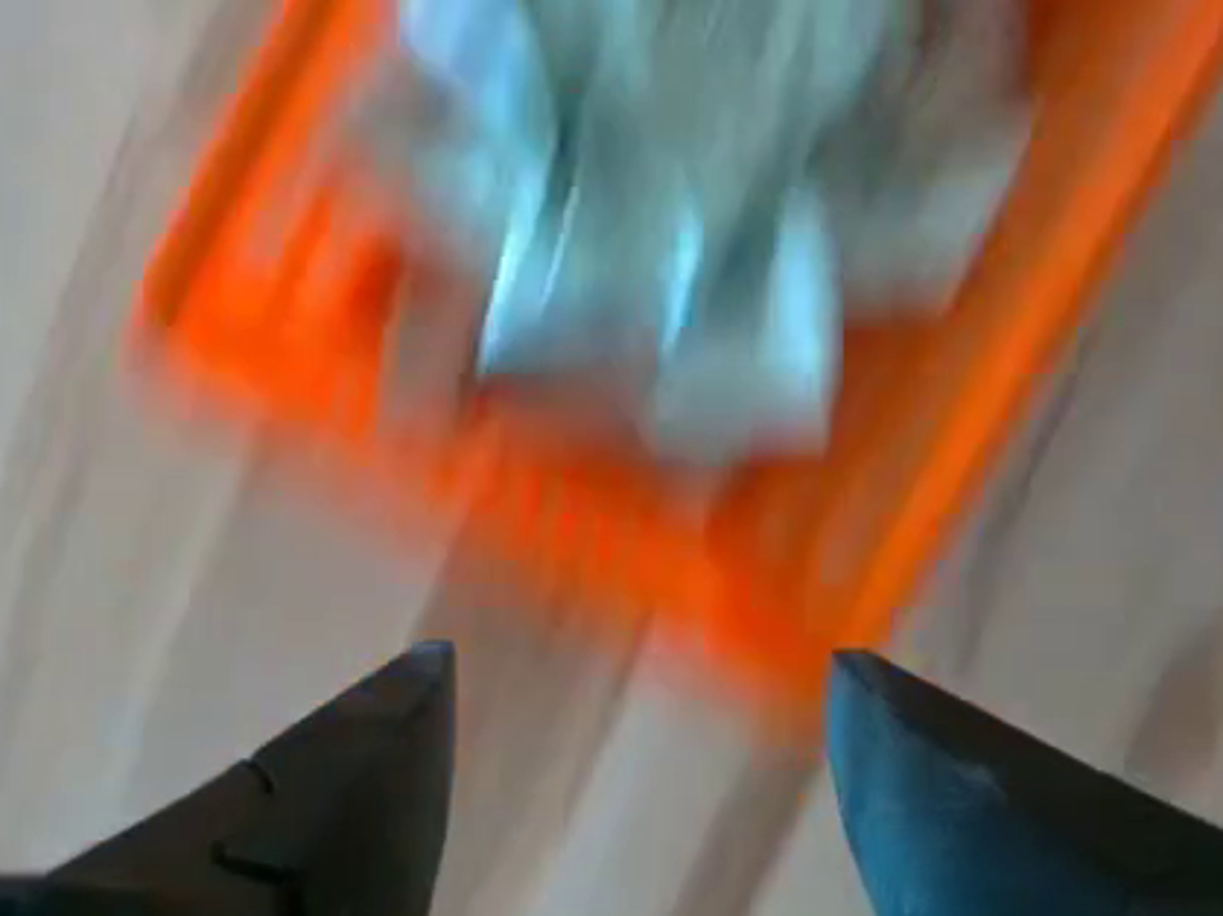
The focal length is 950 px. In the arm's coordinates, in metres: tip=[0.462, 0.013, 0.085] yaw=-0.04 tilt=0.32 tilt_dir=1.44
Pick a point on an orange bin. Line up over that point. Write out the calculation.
Orange bin: pixel (774, 573)
Spot straight below the gripper: (611, 621)
Offset right in the image ≈ 0.026 m
Offset up in the image ≈ 0.012 m
Image right, in the arm's axes = (cos(yaw), sin(yaw)) = (cos(-0.04), sin(-0.04)) = (0.999, -0.040)
Image up, in the arm's axes = (-sin(yaw), cos(yaw)) = (0.040, 0.999)
Move = offset right × image right + offset up × image up = 0.026 × (0.999, -0.040) + 0.012 × (0.040, 0.999) = (0.026, 0.011) m
Goal = tip + move = (0.462, 0.013) + (0.026, 0.011) = (0.488, 0.024) m
Distance to move = √(0.026² + 0.011²) = 0.028 m
Lined up before moving (within 0.02 m)? 0.028 ≥ 0.02, so no
